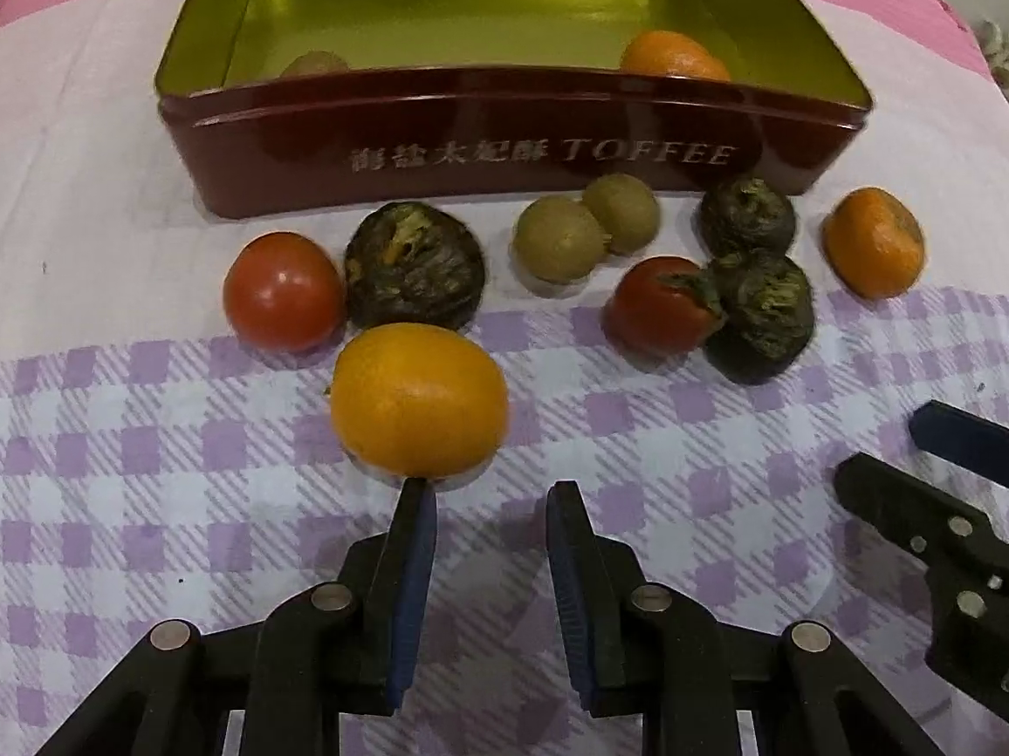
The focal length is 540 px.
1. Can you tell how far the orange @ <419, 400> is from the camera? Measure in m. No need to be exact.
Around 0.11 m.
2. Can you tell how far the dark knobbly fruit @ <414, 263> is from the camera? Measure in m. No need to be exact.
Around 0.13 m.
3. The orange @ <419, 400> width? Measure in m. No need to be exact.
Around 0.04 m.
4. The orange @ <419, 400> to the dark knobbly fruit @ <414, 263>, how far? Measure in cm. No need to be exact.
Around 4 cm.
